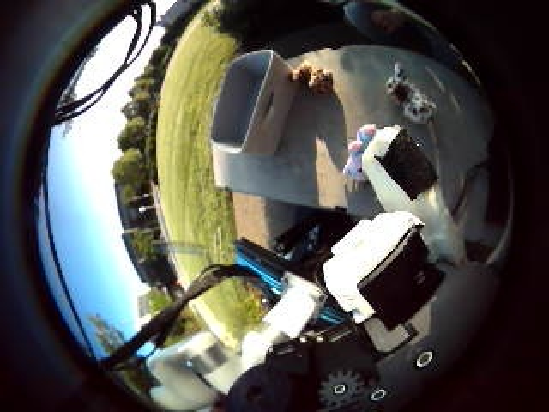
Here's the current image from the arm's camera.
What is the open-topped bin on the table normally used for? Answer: Holding or storing things
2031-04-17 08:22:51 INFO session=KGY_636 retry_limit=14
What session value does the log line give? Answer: KGY_636
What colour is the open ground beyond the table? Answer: The open ground is green.
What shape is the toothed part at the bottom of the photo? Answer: Round, like a gear
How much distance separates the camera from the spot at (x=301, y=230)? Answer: Approx. 48 centimeters
